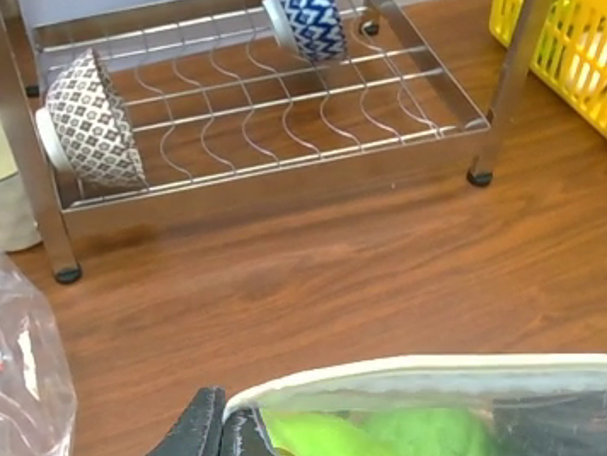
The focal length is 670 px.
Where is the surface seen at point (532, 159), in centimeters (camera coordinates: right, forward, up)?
(22.2, 66.8, 6.5)

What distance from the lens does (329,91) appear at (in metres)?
0.71

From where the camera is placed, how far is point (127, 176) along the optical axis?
0.53 meters

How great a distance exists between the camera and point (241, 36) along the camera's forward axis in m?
0.76

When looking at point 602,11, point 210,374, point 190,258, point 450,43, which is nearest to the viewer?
point 210,374

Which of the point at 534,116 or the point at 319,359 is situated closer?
the point at 319,359

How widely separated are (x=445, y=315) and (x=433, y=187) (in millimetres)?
144

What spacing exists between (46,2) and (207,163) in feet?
0.76

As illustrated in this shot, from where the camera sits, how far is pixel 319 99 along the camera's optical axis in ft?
2.33

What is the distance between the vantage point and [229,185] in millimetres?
531

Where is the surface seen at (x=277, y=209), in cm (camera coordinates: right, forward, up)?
(-2.5, 60.8, 1.6)

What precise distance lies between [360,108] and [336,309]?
25.3 centimetres

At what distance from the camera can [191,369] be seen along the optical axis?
1.623ft

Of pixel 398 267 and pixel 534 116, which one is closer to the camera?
pixel 398 267

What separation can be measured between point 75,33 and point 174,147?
167 mm

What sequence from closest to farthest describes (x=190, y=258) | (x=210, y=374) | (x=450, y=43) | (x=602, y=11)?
(x=210, y=374) < (x=190, y=258) < (x=602, y=11) < (x=450, y=43)

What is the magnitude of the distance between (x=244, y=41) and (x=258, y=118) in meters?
0.13

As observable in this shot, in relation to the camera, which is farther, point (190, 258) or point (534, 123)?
point (534, 123)

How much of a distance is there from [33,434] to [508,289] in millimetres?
389

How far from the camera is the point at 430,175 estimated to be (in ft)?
2.12

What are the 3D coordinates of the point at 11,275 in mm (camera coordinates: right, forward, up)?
(-215, 476, -35)

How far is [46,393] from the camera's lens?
457mm

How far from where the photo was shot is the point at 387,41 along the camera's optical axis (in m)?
0.79
